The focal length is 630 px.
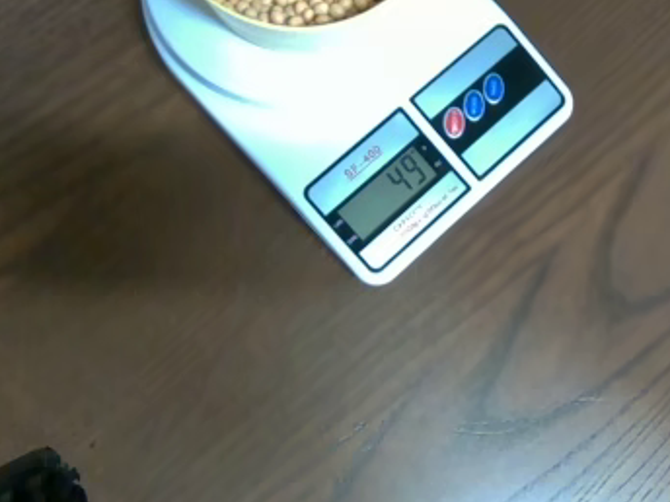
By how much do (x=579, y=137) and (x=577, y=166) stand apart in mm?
17

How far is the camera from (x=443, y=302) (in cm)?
32.9

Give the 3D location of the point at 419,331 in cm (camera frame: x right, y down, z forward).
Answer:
(4.4, 4.2, 32.6)

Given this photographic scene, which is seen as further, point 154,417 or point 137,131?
point 137,131

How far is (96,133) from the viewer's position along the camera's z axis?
0.345 m

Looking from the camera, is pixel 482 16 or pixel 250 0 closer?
pixel 250 0

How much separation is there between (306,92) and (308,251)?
0.264ft

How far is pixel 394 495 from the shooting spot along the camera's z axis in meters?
0.311

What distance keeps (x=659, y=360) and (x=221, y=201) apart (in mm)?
248

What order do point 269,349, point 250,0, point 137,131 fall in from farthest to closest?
point 137,131 → point 269,349 → point 250,0

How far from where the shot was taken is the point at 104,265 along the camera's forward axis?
1.088 ft

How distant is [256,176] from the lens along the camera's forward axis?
34.1cm

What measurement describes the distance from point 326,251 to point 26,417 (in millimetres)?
167

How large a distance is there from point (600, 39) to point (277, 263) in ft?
0.738

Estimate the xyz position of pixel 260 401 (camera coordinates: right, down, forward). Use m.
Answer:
(-0.037, 0.076, 0.319)

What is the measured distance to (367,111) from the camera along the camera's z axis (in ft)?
1.060

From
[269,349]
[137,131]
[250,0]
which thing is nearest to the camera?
[250,0]

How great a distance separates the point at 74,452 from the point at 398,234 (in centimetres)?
19.1

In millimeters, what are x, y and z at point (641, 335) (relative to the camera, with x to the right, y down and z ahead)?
(165, 46, 326)

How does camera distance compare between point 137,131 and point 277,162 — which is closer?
point 277,162

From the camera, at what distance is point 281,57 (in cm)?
31.1

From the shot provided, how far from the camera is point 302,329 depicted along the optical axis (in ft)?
1.069

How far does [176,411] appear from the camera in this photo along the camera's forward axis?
31.8 centimetres
